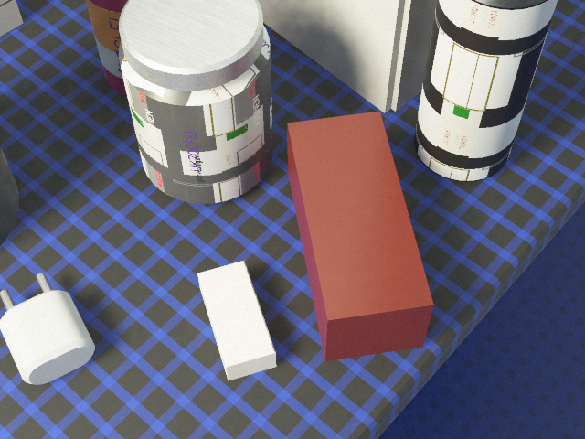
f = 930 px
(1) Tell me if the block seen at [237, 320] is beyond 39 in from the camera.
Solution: No.
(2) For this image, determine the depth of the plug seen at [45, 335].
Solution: Approximately 16.9 in.
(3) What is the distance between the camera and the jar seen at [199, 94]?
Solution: Approximately 16.8 in.
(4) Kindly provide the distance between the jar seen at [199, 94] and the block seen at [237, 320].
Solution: Approximately 4.2 in.
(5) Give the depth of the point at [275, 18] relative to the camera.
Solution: Approximately 22.1 in.
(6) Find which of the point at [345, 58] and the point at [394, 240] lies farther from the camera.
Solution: The point at [345, 58].
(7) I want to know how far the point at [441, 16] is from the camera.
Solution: Approximately 16.8 in.
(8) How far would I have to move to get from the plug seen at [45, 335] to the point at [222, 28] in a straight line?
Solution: Approximately 6.4 in.
